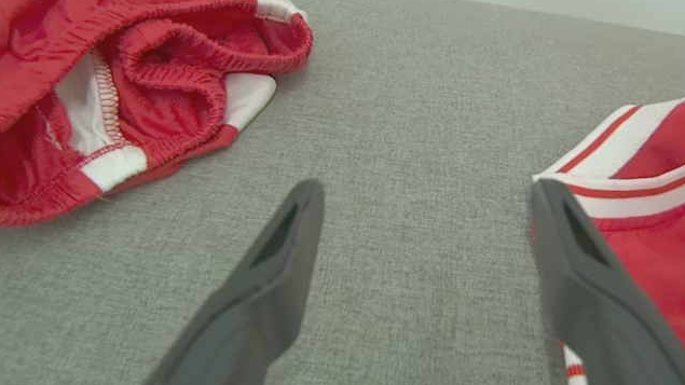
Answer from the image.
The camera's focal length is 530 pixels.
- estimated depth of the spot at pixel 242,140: 23 cm
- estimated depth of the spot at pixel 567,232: 9 cm
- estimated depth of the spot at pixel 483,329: 17 cm
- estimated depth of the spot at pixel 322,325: 17 cm
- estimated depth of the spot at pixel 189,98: 22 cm
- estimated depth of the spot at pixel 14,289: 18 cm
